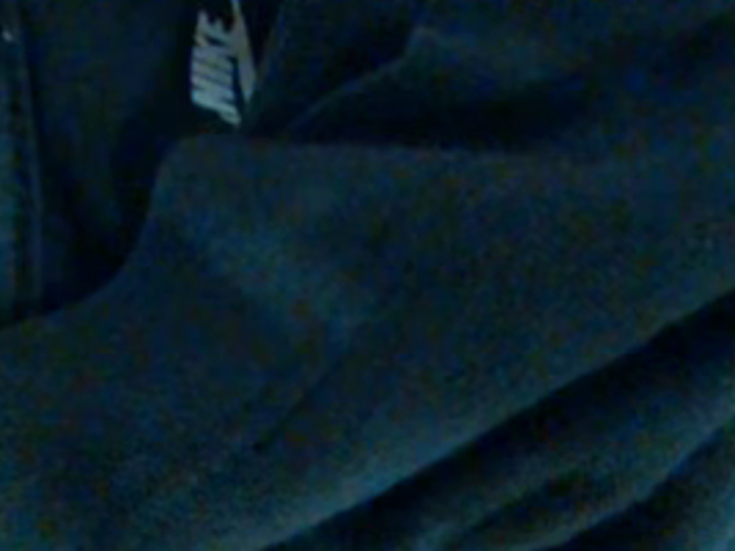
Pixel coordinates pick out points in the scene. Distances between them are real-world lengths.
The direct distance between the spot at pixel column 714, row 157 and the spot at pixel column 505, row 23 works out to 24 mm.
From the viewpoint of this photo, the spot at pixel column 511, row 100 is 92 mm away.
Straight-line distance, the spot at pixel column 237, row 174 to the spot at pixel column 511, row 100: 29 mm.
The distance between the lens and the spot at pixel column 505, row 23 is 92 mm.
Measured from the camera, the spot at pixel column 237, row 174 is 87 mm away.
